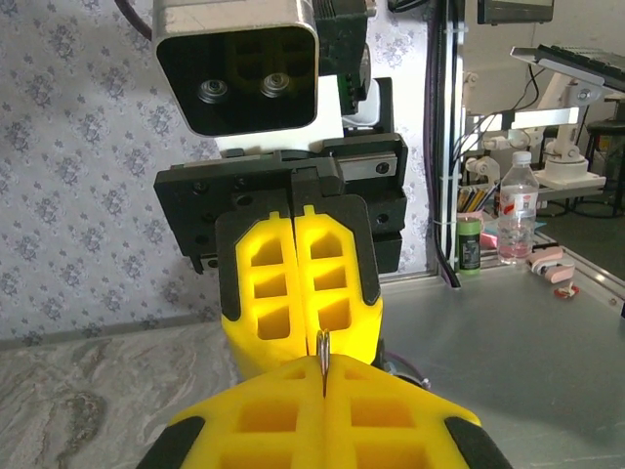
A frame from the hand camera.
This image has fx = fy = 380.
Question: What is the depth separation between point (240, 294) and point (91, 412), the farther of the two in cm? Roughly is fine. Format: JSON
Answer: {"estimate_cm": 41}

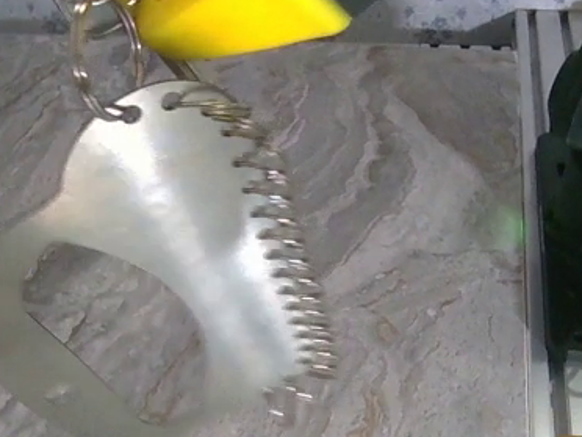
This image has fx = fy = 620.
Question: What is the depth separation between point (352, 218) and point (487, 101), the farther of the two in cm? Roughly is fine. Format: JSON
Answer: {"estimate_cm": 9}

